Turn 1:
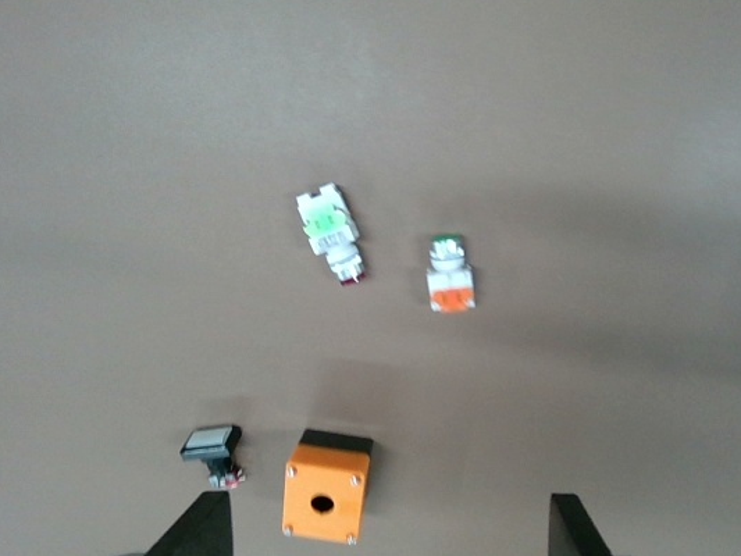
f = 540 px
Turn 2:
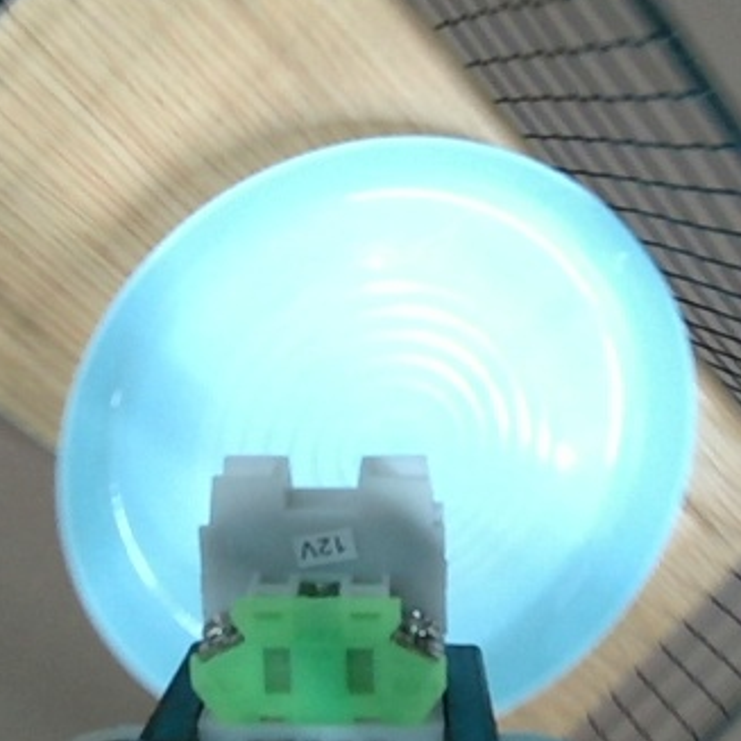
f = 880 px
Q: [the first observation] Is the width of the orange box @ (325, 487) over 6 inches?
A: no
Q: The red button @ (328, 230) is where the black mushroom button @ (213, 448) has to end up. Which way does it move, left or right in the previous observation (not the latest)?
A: right
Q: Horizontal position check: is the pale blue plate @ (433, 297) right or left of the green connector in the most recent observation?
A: right
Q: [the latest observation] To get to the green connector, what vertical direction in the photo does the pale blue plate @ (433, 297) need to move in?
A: down
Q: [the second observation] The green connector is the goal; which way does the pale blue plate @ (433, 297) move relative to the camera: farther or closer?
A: closer
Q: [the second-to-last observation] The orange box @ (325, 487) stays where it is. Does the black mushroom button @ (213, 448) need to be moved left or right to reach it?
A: right
